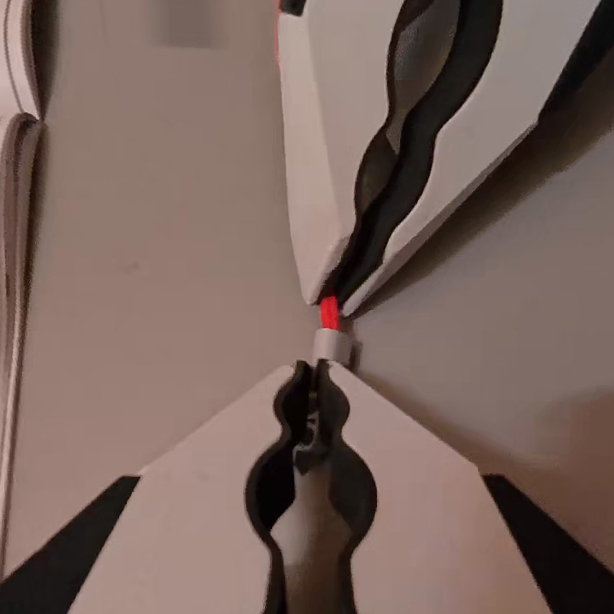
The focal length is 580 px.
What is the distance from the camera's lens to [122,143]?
0.683 ft

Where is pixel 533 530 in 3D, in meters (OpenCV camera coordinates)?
(0.034, 0.034, 0.081)

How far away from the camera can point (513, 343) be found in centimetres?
15.4

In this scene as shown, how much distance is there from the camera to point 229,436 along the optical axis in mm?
104

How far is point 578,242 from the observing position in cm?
16.3

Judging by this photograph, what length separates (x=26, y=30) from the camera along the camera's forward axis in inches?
8.70

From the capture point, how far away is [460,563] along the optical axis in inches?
2.92

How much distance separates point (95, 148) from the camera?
210mm

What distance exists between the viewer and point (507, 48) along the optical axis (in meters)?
0.14

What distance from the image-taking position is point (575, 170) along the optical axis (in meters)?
0.17
